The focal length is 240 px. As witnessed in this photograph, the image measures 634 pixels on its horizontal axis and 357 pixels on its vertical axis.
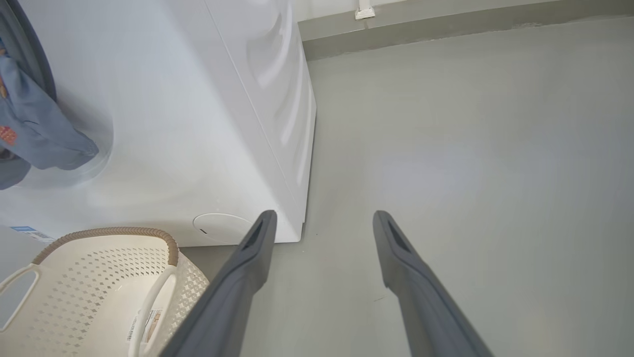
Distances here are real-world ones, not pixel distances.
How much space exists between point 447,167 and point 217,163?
40.9 cm

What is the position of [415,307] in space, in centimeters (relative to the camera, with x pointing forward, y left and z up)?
(6.4, -2.6, -3.5)

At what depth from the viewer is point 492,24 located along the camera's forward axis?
76.2 centimetres

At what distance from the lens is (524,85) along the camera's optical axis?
0.564 meters

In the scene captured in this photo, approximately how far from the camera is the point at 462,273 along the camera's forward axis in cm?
34.2

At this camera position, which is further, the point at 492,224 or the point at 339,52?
the point at 339,52

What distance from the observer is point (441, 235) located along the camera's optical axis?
38.4 centimetres

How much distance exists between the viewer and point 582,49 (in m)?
0.608

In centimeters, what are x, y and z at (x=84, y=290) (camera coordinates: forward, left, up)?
(41.1, 40.5, -19.9)

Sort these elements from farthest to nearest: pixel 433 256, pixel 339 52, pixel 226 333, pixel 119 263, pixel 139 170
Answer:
pixel 339 52
pixel 119 263
pixel 433 256
pixel 139 170
pixel 226 333

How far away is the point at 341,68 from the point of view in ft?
2.623

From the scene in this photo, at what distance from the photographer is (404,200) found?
1.440ft

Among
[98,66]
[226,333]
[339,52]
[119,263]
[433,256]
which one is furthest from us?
[339,52]

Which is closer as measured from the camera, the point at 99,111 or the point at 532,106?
the point at 99,111

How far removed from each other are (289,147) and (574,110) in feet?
1.943

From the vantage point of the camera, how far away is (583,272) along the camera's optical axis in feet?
1.007

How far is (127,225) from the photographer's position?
39.3cm

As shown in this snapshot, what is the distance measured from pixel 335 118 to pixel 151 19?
0.507 metres

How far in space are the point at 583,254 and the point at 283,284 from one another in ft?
1.417

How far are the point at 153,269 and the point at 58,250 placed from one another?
0.145 metres

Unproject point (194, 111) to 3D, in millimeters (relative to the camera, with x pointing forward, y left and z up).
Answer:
(210, 104, 56)

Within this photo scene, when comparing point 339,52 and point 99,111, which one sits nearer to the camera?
point 99,111

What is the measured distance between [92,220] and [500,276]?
62.2 centimetres
